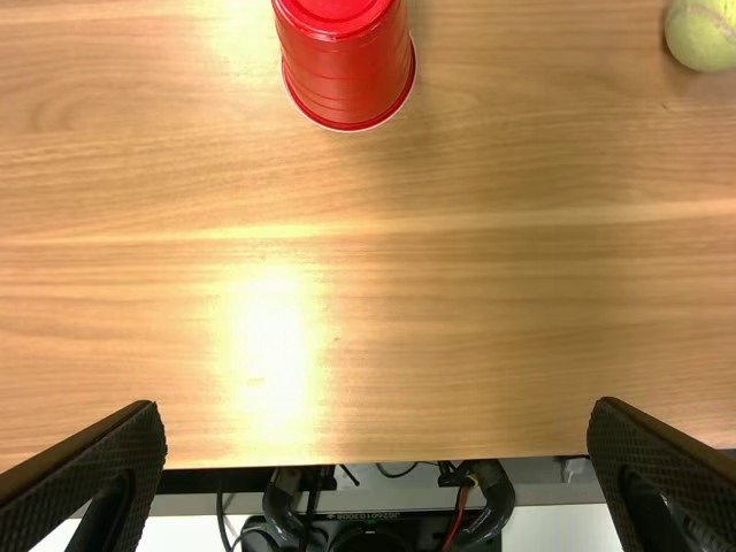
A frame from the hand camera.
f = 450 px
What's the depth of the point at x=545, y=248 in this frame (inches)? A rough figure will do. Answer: 13 inches
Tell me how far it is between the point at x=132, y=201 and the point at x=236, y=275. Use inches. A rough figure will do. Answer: 4 inches
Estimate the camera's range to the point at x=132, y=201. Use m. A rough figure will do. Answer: 0.33 meters
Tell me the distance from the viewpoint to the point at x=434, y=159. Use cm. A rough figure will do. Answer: 33 centimeters
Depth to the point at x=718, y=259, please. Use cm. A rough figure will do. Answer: 33 centimeters
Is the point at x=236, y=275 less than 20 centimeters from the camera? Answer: No
